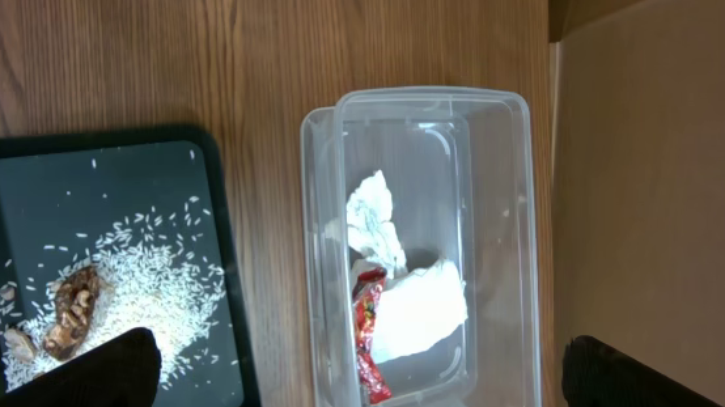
At what distance from the camera does the surface at (395, 368) appear? Roughly is fine. Spell it out.
forty-five centimetres
At what distance from the camera does the surface at (33, 144) appear? Roughly is fine. Spell it out.
thirty-two centimetres
At what distance from the camera does the surface at (614, 131) appear? Roughly is fine. Spell it out.
fifty centimetres
At what distance from the camera does the surface at (183, 46) appear? Roughly is fine. Spell it out.
thirty-six centimetres
At what distance from the camera does the surface at (635, 39) appear? Roughly is fine. Spell it out.
forty-eight centimetres
At what distance from the camera does the surface at (607, 257) appear? Roughly is fine. Spell it out.
fifty centimetres
Looking at this photo, what's the depth of the surface at (487, 232)? Roughly is fine. Spell it out.
forty-five centimetres
what's the real distance the surface at (487, 232) to the surface at (33, 144)
Roughly is fine. Spell it out.
forty-one centimetres
